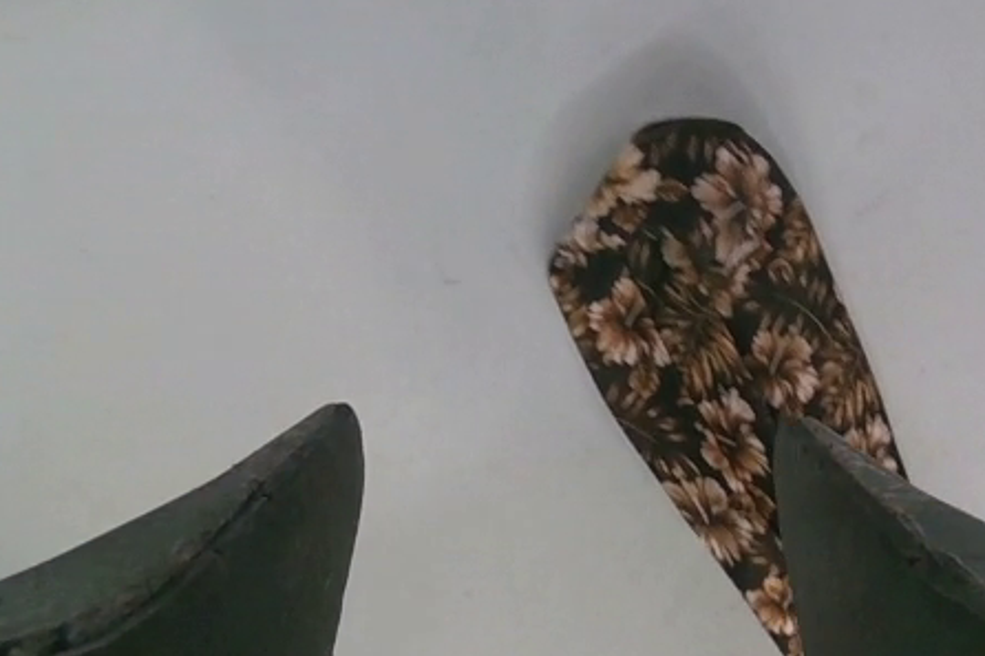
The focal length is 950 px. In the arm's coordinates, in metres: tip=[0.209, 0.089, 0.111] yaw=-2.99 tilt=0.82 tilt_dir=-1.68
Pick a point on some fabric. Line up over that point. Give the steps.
Fabric: at (687, 274)
Going straight down, the gripper lands at: (454, 354)
Gap right in the picture: about 0.060 m
Gap up in the picture: about 0.021 m
Picture right, in the arm's axes = (cos(yaw), sin(yaw)) = (cos(-2.99), sin(-2.99)) = (-0.989, -0.151)
Picture up, in the arm's axes = (-sin(yaw), cos(yaw)) = (0.151, -0.989)
Move = gap right * picture right + gap up * picture up = 0.060 * (-0.989, -0.151) + 0.021 * (0.151, -0.989) = (-0.056, -0.030) m
Target = tip + move = (0.209, 0.089) + (-0.056, -0.030) = (0.153, 0.059) m
Length of the move = sqrt((-0.056)^2 + (-0.030)^2) = 0.064 m
Lined up to begin with (within 0.02 m)? 0.064 >= 0.02, so no
